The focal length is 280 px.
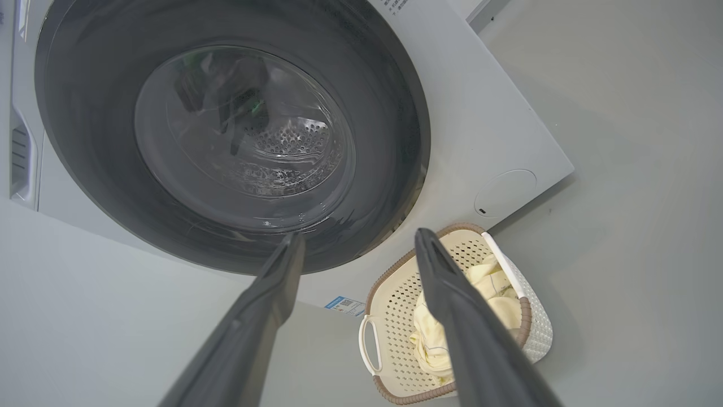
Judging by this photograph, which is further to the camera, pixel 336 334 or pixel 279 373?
pixel 279 373

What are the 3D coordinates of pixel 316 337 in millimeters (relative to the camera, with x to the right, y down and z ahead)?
(-135, 421, 870)

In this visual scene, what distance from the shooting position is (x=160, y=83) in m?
0.325

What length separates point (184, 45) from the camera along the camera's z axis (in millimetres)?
291

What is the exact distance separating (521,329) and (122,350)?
1.189m

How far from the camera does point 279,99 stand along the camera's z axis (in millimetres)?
382

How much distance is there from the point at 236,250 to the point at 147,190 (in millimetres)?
158

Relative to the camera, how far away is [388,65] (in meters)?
0.284

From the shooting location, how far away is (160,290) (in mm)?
1063

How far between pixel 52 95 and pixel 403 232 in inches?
19.53

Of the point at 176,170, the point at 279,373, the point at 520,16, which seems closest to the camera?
the point at 176,170

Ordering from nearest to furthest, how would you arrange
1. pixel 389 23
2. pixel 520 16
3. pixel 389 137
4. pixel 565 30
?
pixel 389 23, pixel 389 137, pixel 565 30, pixel 520 16

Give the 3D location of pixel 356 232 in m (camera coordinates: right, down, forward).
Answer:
(-0.007, 0.049, 0.456)

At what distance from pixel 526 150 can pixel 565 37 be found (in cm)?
44.3

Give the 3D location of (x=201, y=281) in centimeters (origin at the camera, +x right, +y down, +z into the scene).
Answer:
(-67.7, 34.2, 119.3)

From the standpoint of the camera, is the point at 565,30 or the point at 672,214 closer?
the point at 672,214

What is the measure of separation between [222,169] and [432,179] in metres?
0.326

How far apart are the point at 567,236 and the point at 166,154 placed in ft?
2.046

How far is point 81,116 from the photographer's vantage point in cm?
30.9

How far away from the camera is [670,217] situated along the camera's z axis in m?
0.357

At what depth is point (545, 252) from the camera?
467 millimetres

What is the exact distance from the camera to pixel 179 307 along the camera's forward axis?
3.522 feet

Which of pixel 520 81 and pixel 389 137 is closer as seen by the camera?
pixel 389 137
